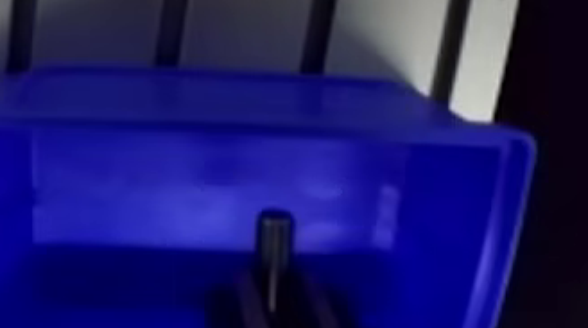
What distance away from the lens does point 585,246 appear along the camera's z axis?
1.442 m

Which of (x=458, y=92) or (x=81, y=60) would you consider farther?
(x=458, y=92)

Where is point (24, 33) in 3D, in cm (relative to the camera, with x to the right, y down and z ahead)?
(-9.0, -4.6, 22.0)

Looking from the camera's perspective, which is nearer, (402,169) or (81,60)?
(81,60)

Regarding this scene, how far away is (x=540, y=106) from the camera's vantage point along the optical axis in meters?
1.307

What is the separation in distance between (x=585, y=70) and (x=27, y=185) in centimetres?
129.9

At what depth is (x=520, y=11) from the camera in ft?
4.056

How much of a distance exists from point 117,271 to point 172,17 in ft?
0.306

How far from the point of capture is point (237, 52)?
0.233 m

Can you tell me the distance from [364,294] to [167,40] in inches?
4.62

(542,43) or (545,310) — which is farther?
(545,310)

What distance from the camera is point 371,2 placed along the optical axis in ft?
0.776

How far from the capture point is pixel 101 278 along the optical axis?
24.0 cm

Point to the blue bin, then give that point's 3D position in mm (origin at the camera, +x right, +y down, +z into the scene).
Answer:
(112, 101), at (-47, -17, 174)

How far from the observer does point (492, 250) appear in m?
0.192

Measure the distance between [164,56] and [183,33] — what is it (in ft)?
0.038

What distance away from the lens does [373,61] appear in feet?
0.797

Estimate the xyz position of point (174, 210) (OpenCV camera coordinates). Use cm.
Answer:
(-4.2, 1.7, 24.2)
